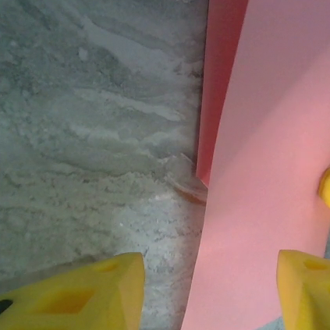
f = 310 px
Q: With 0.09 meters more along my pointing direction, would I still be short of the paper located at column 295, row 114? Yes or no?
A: No.
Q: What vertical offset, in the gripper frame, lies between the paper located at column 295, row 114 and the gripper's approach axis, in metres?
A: 0.031 meters up.
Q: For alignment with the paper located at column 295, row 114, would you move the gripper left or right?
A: Right.
